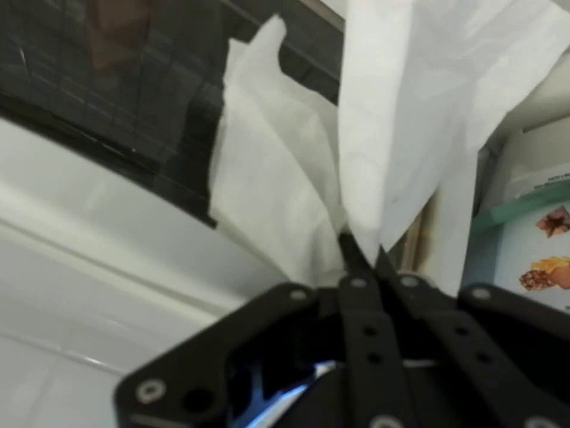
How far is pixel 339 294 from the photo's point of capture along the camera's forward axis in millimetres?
122

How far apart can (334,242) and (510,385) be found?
0.093m

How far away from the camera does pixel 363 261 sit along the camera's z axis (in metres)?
0.144

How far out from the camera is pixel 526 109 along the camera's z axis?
285mm

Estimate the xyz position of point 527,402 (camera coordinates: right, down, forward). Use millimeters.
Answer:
(41, 32, 74)

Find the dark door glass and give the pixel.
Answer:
(109,101)

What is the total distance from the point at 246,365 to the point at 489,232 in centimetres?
21.7

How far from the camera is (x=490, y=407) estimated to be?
75 millimetres

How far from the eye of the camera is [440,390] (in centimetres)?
8.8

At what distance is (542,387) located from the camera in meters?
0.104

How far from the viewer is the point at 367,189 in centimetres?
15.8

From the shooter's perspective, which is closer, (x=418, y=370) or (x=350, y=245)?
(x=418, y=370)

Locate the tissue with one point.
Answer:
[405, 107]

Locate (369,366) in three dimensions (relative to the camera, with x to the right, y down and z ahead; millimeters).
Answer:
(17, 30, 85)

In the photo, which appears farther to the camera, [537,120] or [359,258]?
[537,120]

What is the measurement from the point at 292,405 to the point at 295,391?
0.109 feet

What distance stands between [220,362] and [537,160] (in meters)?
0.261

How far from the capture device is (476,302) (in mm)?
116

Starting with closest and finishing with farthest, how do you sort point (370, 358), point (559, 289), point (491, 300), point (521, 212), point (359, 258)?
point (370, 358)
point (491, 300)
point (359, 258)
point (559, 289)
point (521, 212)
